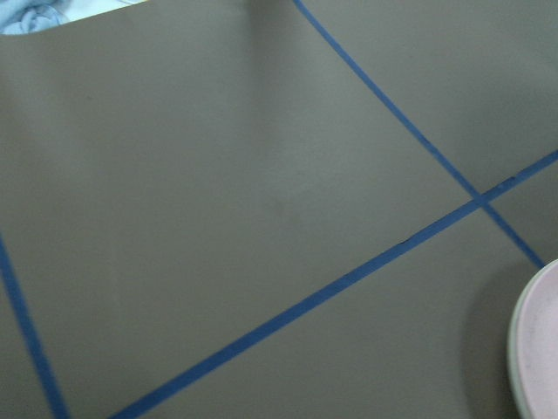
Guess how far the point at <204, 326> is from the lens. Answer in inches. 12.4in.
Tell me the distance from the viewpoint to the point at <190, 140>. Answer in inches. 15.5in.
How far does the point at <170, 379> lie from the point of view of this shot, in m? 0.296m.
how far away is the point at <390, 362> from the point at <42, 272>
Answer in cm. 28.3cm.
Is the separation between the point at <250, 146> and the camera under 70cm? Yep.
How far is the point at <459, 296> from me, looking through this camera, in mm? 344mm.
